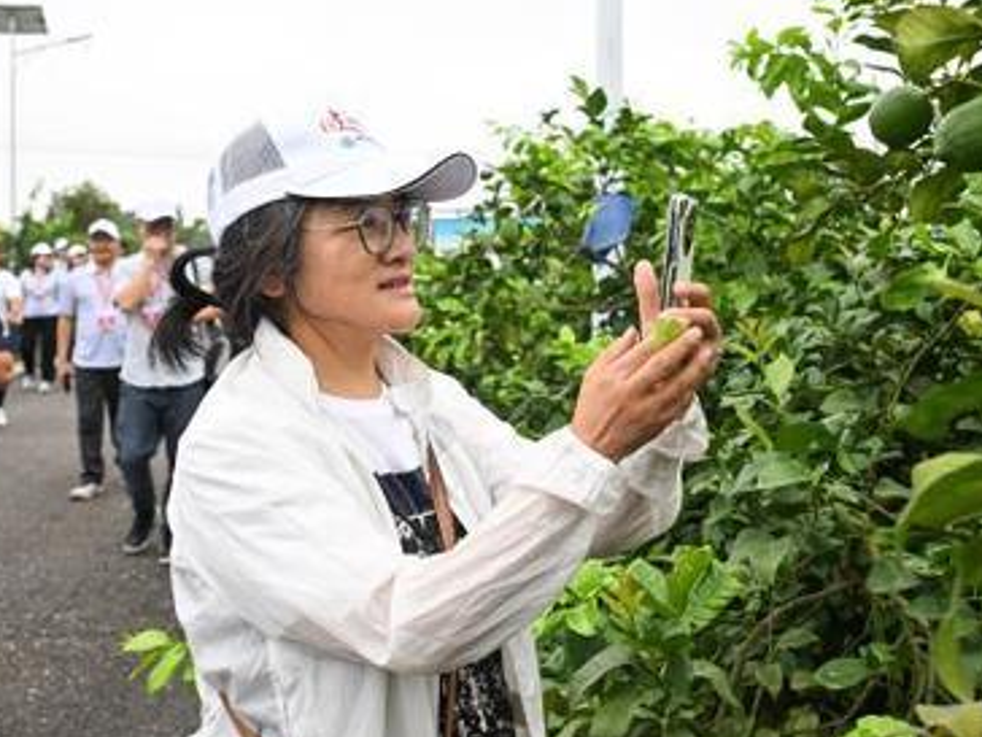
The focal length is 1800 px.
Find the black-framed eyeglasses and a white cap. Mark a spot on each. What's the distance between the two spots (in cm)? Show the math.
Black-framed eyeglasses: pixel (384, 225), depth ≈ 186.0 cm
White cap: pixel (322, 168), depth ≈ 182.8 cm
Difference in the image plane ≈ 8.2 cm
Depth difference = 186.0 - 182.8 = 3.2 cm
Straight-line distance = sqrt(difference in the image plane^2 + depth difference^2) = sqrt(8.2^2 + 3.2^2) = 8.8 cm
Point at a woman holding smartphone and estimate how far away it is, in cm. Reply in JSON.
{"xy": [384, 533], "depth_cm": 166.8}
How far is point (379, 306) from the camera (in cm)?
183.2
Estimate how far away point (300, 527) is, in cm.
157.9
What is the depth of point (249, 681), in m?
1.65
